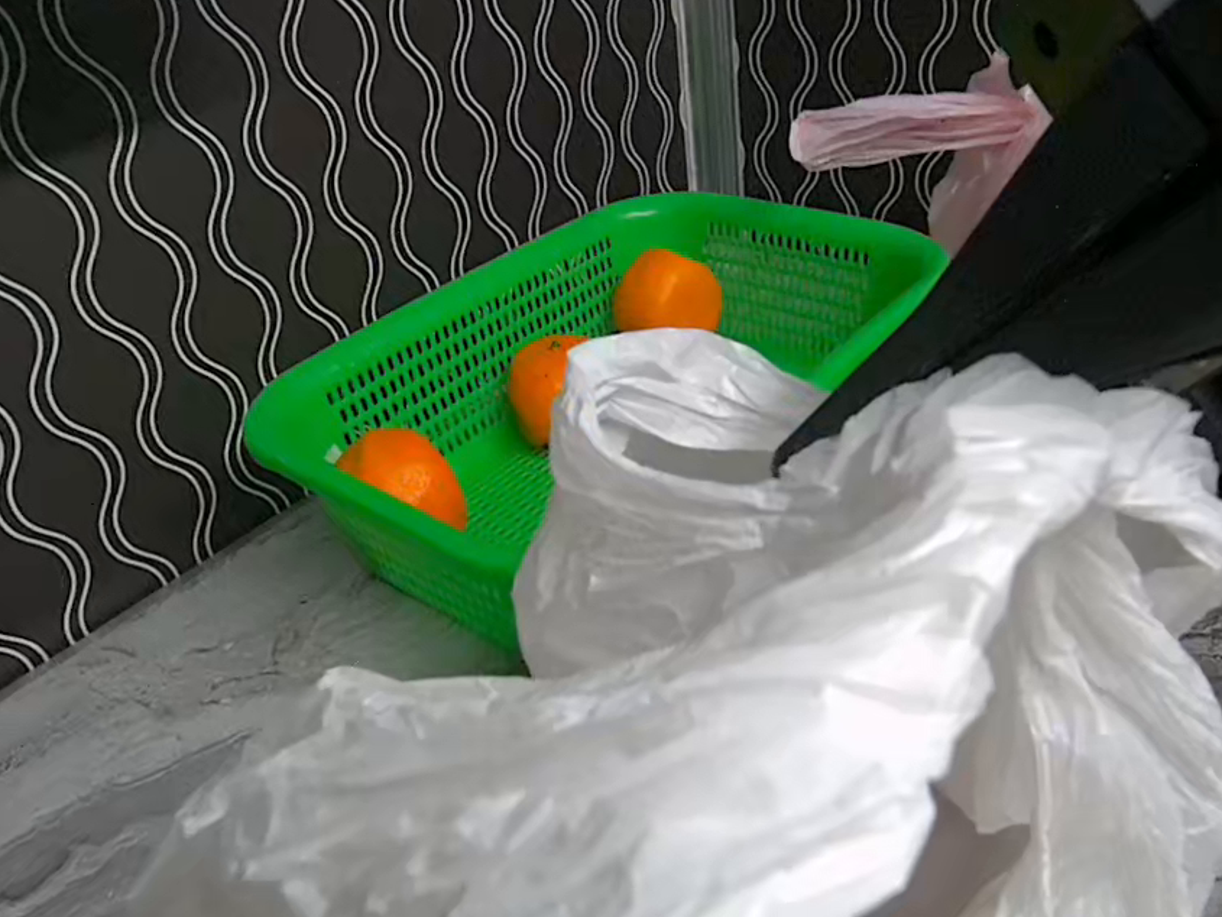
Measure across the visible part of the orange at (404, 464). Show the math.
Physical size ≈ 6.1 cm
Edges: (357, 441), (463, 494)
Size in pixels = sqrt((463 - 357)^2 + (494 - 441)^2) = 119 px
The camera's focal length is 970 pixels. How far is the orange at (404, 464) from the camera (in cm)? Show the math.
Distance from the camera = focal length * physical size / size in pixels = 970 * 6.1 / 119 = 49.7 cm
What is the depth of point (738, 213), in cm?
68.0
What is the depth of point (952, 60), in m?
0.75
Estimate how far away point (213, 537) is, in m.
0.62
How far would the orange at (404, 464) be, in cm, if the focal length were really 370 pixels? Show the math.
Distance from the camera = focal length * physical size / size in pixels = 370 * 6.1 / 119 = 19.0 cm
